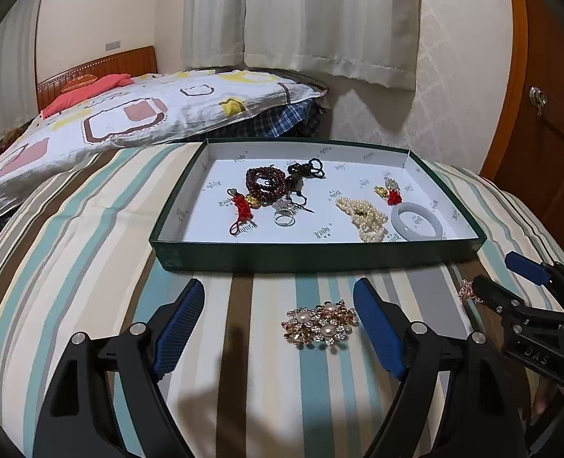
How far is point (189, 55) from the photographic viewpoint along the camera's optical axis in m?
1.144

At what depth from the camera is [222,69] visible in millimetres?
1064

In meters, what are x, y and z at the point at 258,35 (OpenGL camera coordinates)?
(-0.111, 0.942, -0.814)

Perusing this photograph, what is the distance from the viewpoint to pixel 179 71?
4.822 ft

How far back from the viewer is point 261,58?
885mm

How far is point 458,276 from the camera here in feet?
0.599

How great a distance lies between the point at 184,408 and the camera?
0.097 m

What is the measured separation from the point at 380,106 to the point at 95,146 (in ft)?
3.100

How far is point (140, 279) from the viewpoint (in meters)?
0.163

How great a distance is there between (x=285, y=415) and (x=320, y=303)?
87 millimetres

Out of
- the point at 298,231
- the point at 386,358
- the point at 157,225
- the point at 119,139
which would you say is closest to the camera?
the point at 386,358

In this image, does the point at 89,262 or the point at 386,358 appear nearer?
the point at 386,358

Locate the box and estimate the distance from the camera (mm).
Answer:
(316, 252), 164 mm

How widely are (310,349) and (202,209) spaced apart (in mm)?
175

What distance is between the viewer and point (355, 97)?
789 millimetres

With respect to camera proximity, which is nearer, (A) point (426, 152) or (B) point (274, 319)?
(B) point (274, 319)

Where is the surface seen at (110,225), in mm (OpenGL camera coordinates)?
(-192, 3, -205)

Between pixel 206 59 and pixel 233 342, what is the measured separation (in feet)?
4.869
